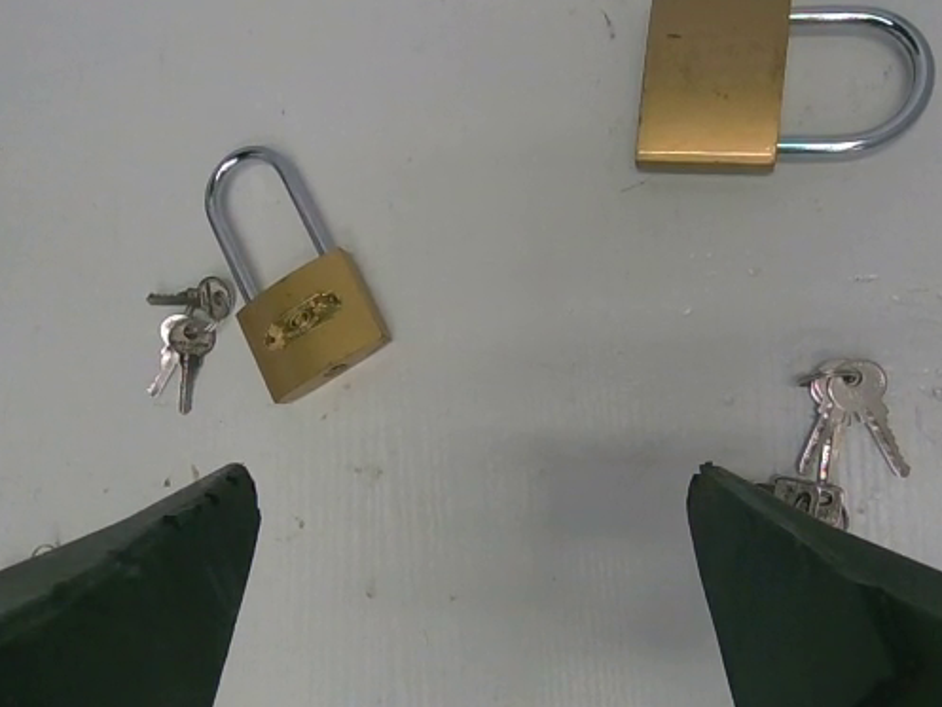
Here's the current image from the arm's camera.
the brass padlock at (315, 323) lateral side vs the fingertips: Left.
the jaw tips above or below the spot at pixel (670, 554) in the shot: Above.
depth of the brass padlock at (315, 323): 12.1 in.
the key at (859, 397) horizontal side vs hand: Right.
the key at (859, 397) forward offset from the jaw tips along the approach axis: 3.2 in.
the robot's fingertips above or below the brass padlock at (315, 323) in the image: Below.
